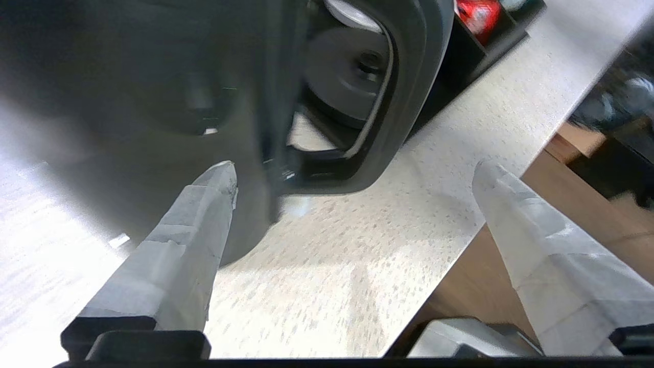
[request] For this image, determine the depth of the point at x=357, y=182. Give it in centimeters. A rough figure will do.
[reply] Around 20 centimeters.
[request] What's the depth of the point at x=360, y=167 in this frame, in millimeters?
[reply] Around 194 millimeters.
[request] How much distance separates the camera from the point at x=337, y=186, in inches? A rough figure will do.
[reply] Maybe 8 inches.
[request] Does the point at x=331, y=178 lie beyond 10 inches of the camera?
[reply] No.
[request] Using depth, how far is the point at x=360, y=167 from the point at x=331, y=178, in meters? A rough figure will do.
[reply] Close to 0.02 meters.
